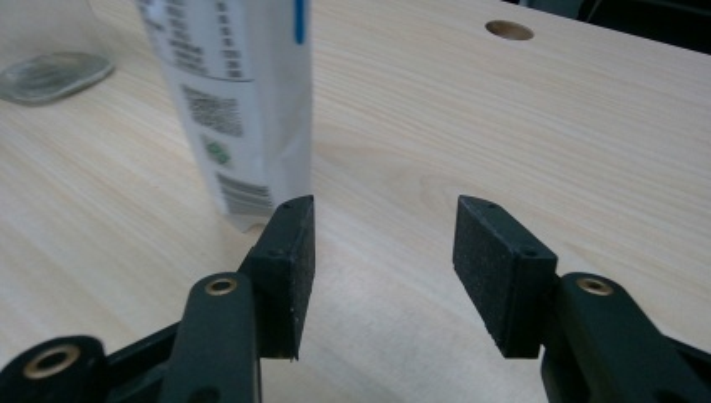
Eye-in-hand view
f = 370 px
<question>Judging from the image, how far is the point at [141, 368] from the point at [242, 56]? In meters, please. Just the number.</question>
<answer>0.079</answer>
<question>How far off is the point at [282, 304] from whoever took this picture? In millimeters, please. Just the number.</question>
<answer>72</answer>
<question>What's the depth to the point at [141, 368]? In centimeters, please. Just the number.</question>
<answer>6.3</answer>
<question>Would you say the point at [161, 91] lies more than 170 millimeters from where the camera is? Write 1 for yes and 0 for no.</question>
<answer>1</answer>
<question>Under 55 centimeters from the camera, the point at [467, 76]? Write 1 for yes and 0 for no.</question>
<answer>1</answer>
